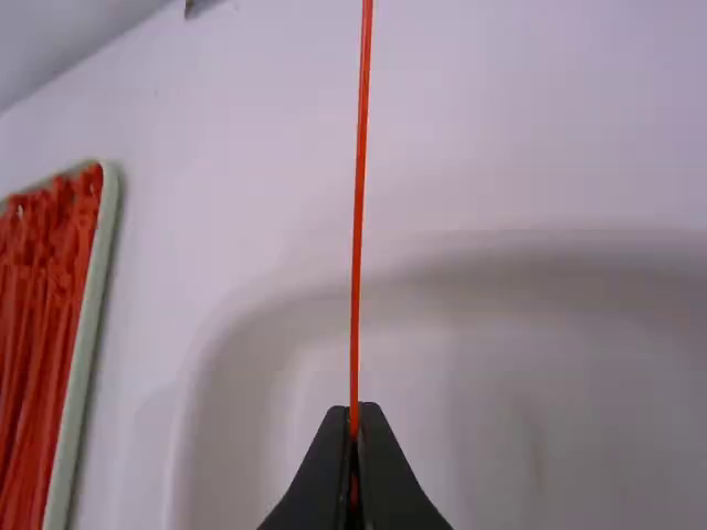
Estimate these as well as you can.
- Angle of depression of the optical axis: 56 degrees
